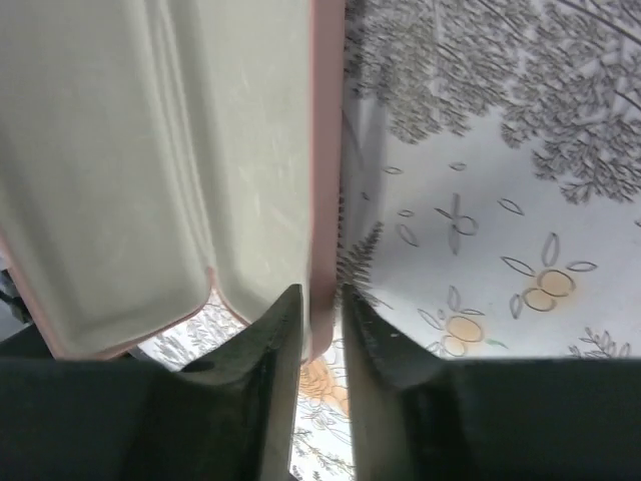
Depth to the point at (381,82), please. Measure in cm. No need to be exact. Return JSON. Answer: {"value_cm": 12}
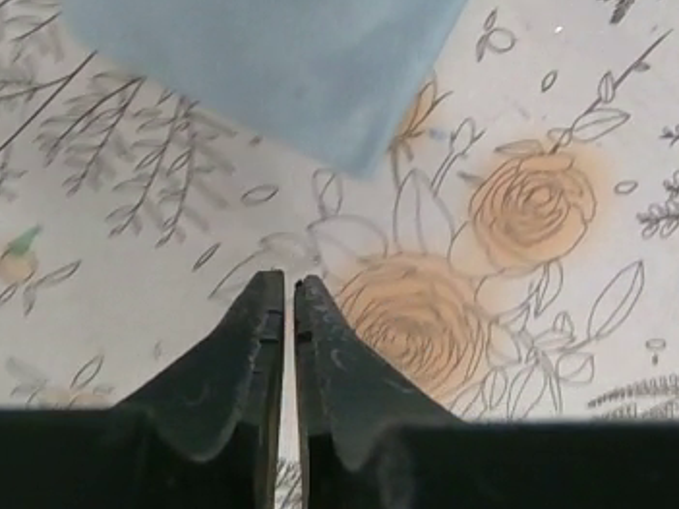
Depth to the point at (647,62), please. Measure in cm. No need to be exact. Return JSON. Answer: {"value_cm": 15}
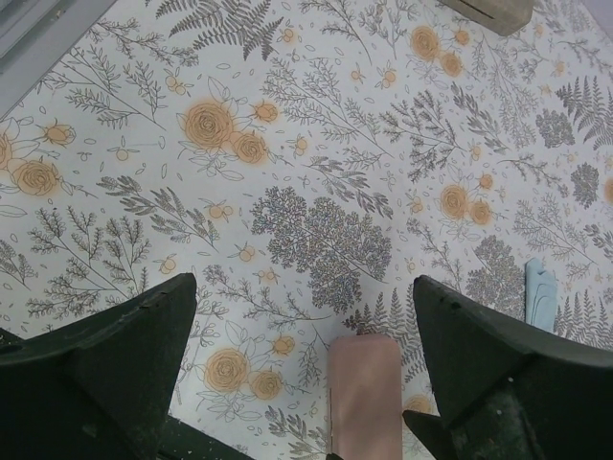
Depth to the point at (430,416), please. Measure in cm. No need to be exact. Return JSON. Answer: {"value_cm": 33}
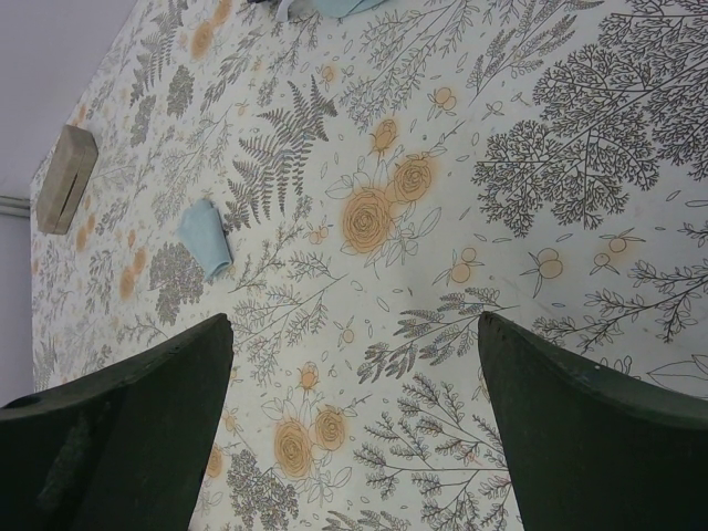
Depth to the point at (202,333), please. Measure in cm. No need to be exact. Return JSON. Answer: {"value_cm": 12}
